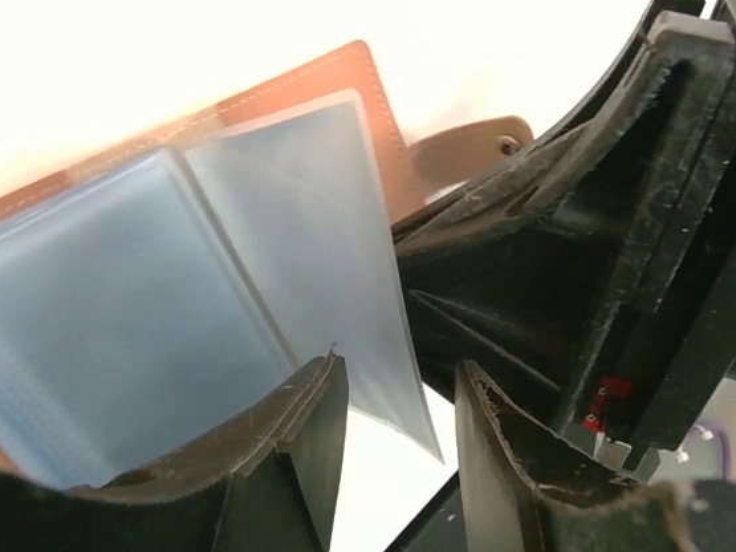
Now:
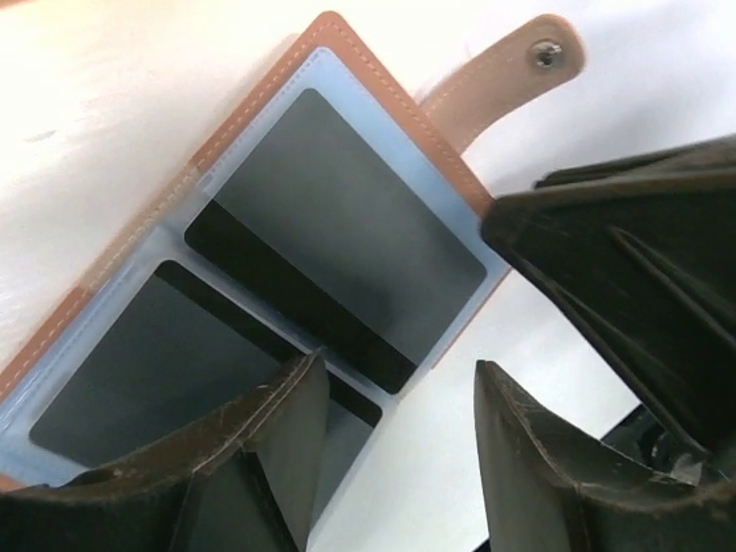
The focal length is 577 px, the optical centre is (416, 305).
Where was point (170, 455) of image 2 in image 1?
on the gripper
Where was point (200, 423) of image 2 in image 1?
on the gripper
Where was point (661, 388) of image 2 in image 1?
moved
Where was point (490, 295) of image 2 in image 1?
hidden
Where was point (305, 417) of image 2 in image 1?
on the gripper
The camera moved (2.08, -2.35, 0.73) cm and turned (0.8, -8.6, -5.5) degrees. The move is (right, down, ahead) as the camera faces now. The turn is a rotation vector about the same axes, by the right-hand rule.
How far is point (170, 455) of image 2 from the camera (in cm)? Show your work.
In image 1: it moves with the camera, so can't triangulate
Estimated depth ≈ 8.2 cm
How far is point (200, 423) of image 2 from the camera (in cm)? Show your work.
In image 1: it moves with the camera, so can't triangulate
Estimated depth ≈ 9.7 cm
